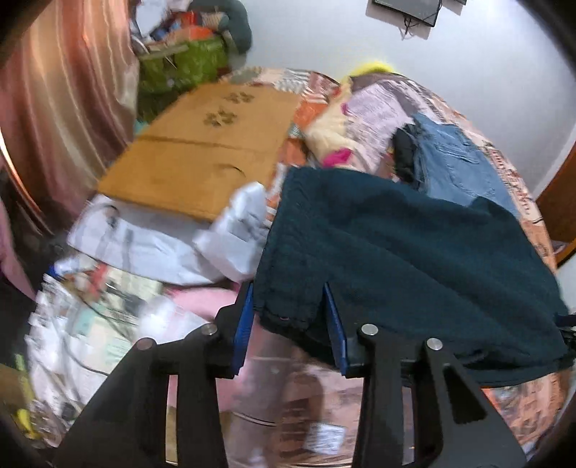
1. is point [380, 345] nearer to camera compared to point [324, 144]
yep
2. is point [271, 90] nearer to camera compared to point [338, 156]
nope
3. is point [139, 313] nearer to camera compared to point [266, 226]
yep
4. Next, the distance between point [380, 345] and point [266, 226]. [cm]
27.0 cm
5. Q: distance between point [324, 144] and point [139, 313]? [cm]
40.1 cm
